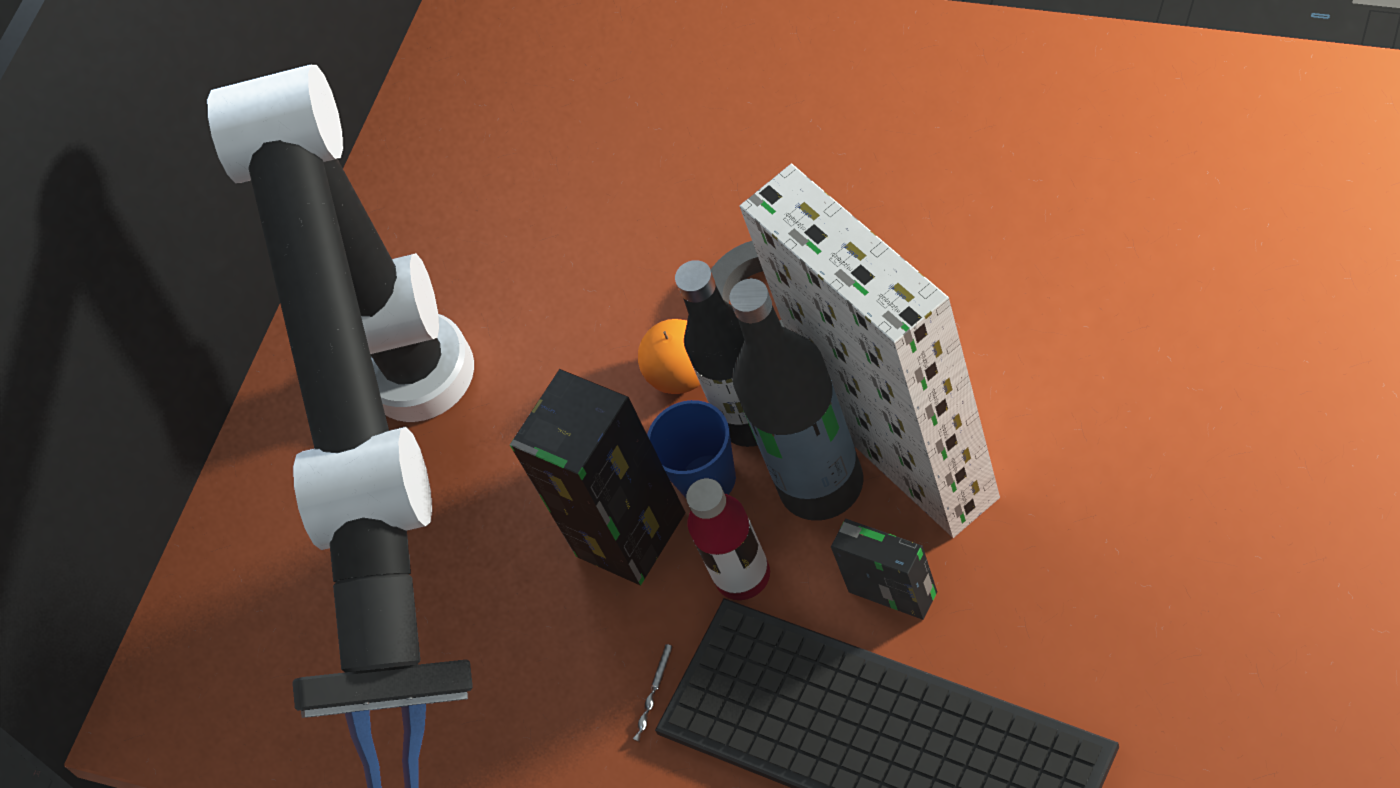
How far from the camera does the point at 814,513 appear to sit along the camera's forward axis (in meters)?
2.056

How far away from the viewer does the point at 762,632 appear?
2004 millimetres

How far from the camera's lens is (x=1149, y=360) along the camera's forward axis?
6.801 ft

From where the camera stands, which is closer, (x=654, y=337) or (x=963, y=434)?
(x=963, y=434)

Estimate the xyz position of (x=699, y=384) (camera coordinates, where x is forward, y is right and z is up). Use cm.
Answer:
(214.3, 0.0, 0.9)

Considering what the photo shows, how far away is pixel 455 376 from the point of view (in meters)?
2.194

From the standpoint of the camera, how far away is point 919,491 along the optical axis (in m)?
2.013

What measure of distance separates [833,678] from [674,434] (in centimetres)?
26.6

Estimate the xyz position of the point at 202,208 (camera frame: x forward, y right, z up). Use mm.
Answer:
(2173, -452, 169)

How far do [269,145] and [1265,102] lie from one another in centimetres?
90.5

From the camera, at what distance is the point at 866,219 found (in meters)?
2.218

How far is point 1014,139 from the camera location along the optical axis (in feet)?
7.304

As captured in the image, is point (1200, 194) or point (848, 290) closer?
point (848, 290)

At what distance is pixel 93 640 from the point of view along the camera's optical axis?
212.4 cm

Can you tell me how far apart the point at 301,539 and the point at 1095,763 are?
29.67 inches

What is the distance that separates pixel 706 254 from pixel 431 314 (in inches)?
10.65

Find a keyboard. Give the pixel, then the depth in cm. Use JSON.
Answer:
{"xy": [861, 717], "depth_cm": 194.6}
